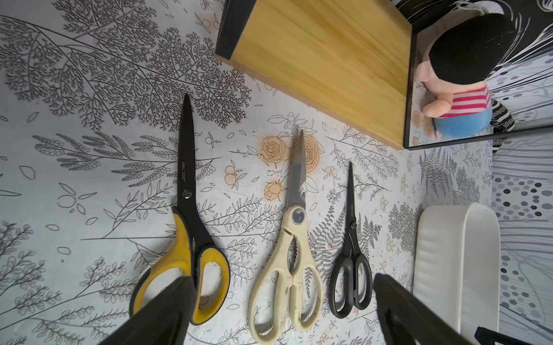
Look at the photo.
The along-axis distance from the fingertips to the cream scissors works out to nine centimetres.
With respect to the fingers, the cream scissors is located on the right.
